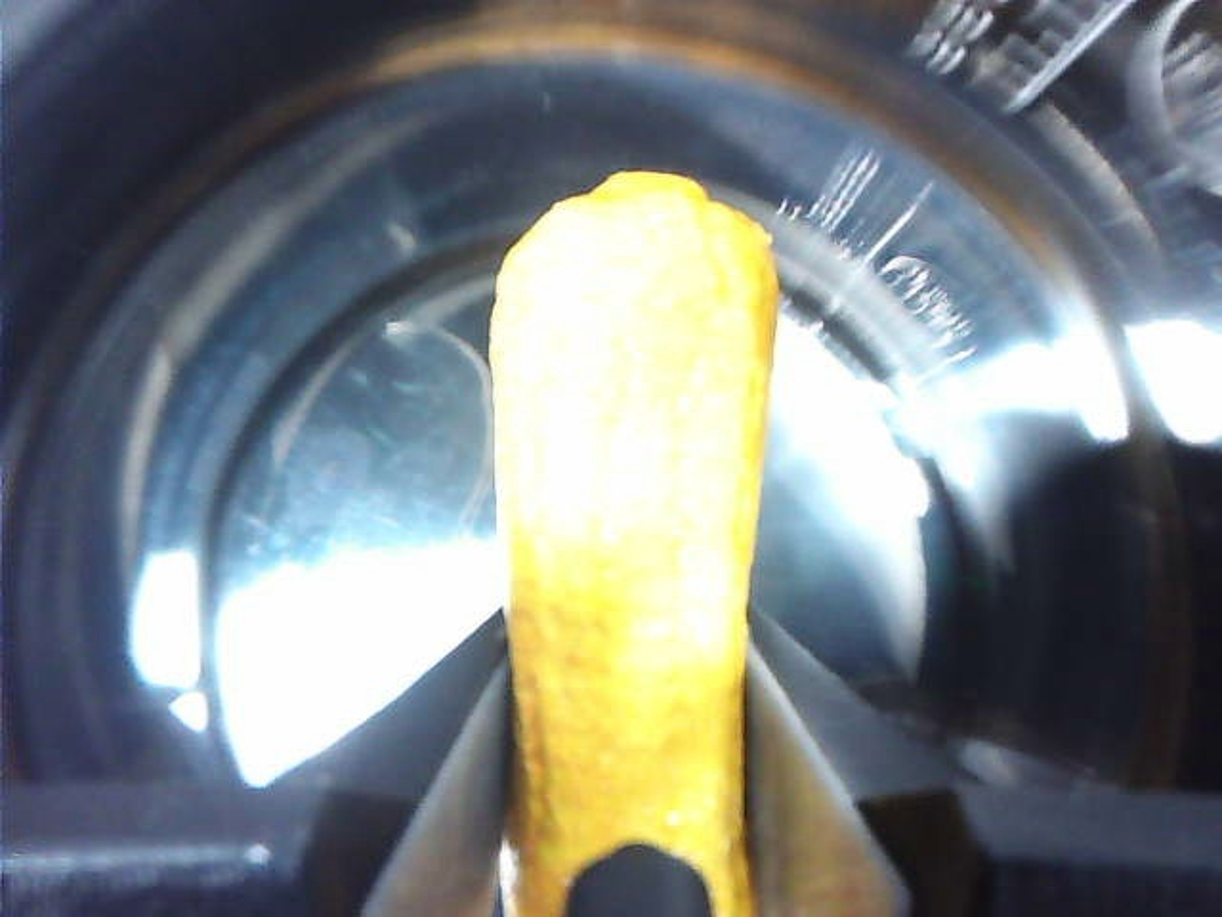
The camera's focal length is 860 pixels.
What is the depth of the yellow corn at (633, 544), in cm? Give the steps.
Real size ≈ 3.0 cm
Endpoints: (505, 544), (755, 544)
Size in pixels = 755 − 505 = 250 px
Distance = focal length × real size ÷ size in pixels = 860 × 3.0 ÷ 250 = 10.3 cm
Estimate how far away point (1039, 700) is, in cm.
16.4
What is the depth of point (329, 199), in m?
0.148
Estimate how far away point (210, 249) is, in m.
0.144
